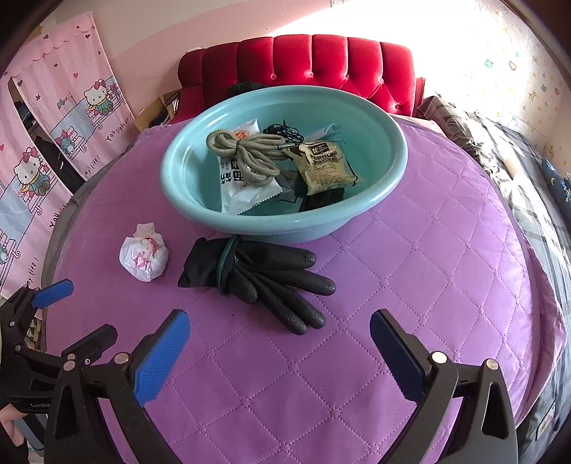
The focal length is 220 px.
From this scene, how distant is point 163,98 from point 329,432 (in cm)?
169.9

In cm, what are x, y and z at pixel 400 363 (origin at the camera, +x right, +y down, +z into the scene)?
(5.1, 4.9, 7.4)

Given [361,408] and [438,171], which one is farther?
[438,171]

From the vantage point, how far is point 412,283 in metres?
0.199

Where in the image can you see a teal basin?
(200, 200)

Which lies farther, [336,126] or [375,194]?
[336,126]

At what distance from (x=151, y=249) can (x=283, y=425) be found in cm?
23.2

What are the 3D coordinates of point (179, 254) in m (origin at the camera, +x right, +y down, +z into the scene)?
(-0.128, 0.008, 0.255)

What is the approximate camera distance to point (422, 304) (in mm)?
185

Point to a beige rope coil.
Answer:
(246, 154)

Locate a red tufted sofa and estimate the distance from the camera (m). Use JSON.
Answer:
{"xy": [321, 68], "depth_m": 0.775}

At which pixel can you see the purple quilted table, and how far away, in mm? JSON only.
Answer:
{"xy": [428, 250], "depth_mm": 212}

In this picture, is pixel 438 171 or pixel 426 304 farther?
pixel 438 171

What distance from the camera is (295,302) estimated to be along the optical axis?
0.190m

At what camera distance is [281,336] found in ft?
0.644

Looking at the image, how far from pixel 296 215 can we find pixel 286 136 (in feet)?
0.494

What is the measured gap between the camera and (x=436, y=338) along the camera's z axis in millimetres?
164

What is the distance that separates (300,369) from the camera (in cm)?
17.8

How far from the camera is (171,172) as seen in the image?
197 mm

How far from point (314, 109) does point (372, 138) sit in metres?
0.106

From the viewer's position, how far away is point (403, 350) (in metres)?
0.073

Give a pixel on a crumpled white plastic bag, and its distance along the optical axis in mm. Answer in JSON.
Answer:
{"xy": [145, 253], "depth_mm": 211}
